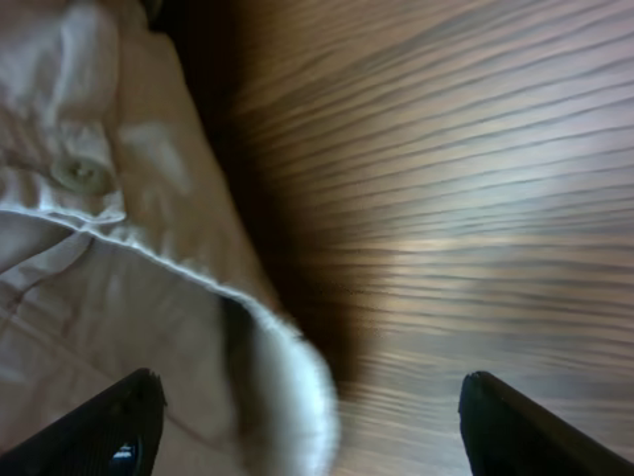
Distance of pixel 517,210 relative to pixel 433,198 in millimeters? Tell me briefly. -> The real-world distance between pixel 433,198 and pixel 517,210 is approximately 44 millimetres.
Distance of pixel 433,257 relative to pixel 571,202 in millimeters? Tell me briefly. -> The real-world distance between pixel 571,202 and pixel 433,257 is approximately 74 millimetres.
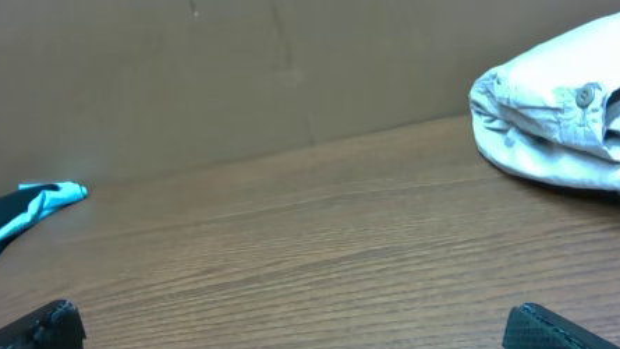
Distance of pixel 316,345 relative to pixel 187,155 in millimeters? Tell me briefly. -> The real-world distance between pixel 187,155 and pixel 316,345 is approximately 435 millimetres.
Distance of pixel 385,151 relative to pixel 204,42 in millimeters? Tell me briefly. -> The real-world distance between pixel 204,42 and pixel 385,151 is approximately 278 millimetres.
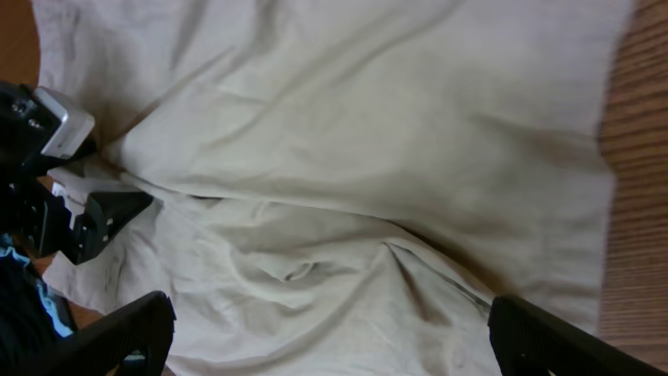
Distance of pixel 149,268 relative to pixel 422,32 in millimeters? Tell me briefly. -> The real-world distance between pixel 422,32 and pixel 149,268 is approximately 369 millimetres.
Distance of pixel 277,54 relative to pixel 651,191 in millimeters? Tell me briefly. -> The real-world distance between pixel 651,191 and pixel 277,54 is approximately 275 millimetres.
